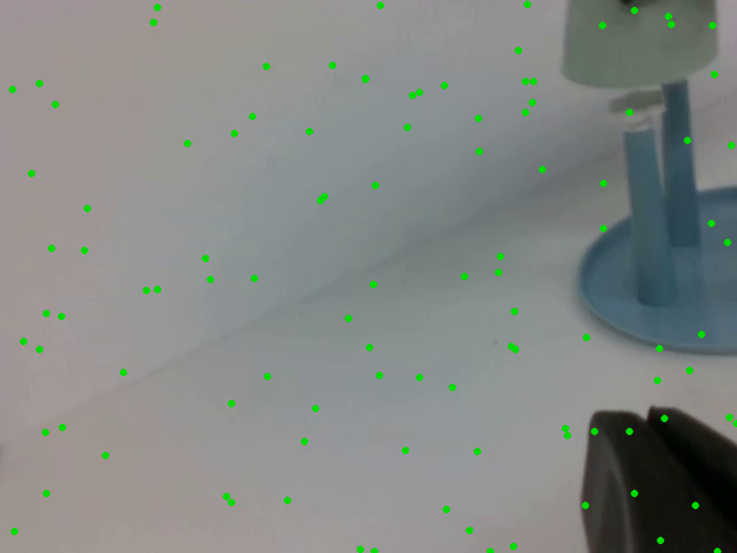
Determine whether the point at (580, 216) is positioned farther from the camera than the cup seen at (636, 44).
yes
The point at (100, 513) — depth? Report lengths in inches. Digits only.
16.4
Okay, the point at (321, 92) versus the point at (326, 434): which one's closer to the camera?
point at (326, 434)
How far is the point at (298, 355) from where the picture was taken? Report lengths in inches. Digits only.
19.4
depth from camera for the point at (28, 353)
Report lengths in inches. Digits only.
19.5
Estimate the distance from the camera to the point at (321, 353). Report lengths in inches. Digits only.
19.2
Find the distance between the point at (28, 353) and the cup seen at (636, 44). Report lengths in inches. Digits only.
17.1
